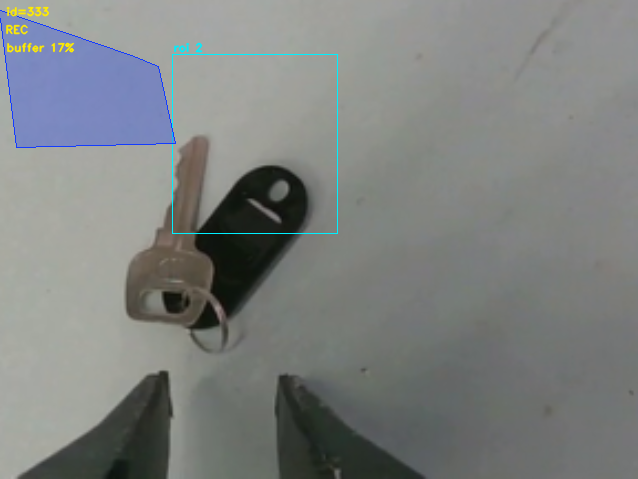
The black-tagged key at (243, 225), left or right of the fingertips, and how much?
Right by 0.6 cm.
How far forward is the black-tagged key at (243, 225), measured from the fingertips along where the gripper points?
Approx. 4.6 cm.
